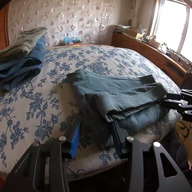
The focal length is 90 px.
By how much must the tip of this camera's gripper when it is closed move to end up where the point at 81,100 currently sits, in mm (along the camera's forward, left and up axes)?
(32, 25, 31)

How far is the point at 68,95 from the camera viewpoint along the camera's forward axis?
7.21 inches

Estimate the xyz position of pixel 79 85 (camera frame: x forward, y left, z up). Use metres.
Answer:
(0.173, 0.031, 0.019)

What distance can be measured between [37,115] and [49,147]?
0.100 meters

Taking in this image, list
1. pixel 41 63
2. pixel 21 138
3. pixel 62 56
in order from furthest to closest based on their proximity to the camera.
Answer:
pixel 62 56, pixel 41 63, pixel 21 138

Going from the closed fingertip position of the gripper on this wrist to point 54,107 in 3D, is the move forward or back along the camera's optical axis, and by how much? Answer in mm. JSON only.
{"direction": "forward", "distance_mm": 29}

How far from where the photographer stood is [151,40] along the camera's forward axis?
134.4 cm

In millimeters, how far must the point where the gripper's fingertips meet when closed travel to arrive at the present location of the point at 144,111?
86

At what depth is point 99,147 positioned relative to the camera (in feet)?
0.390

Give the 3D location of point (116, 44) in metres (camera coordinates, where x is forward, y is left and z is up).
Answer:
(1.945, -0.507, 1.275)

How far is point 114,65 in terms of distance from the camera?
0.999 ft

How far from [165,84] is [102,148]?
345 millimetres

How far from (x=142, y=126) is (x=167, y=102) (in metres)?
0.098

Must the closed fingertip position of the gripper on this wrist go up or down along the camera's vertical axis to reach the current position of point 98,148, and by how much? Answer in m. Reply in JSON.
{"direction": "down", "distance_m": 0.038}

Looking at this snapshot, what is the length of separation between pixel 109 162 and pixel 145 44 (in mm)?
1864

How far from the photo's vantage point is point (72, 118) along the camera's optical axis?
0.149 m

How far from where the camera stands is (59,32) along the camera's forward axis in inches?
59.35

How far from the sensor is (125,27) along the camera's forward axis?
1.600 meters

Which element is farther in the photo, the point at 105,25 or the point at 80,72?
the point at 105,25

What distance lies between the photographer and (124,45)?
1.754 meters

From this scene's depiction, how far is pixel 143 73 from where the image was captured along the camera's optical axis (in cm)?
30.4

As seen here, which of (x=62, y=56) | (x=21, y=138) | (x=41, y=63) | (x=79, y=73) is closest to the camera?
(x=21, y=138)

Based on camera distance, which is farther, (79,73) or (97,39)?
(97,39)

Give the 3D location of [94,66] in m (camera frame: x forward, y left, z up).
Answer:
(0.283, 0.004, 0.095)

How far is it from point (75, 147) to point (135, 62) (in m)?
0.414

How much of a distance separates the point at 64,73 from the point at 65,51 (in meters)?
0.199
